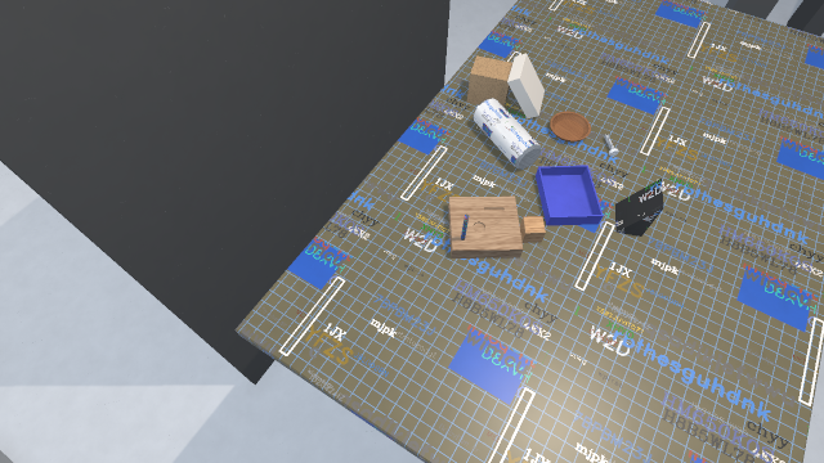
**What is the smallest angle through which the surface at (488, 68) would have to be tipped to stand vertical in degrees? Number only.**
90

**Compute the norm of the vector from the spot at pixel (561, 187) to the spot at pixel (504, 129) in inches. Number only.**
5

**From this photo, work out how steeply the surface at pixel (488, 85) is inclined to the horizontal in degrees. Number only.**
90

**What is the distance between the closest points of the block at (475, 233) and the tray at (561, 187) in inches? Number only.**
2

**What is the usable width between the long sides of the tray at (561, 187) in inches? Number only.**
3

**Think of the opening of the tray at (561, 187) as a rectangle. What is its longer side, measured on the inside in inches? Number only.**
4

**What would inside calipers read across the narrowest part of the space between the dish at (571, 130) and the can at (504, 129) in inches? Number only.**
2

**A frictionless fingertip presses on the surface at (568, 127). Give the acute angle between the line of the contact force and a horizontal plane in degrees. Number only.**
89

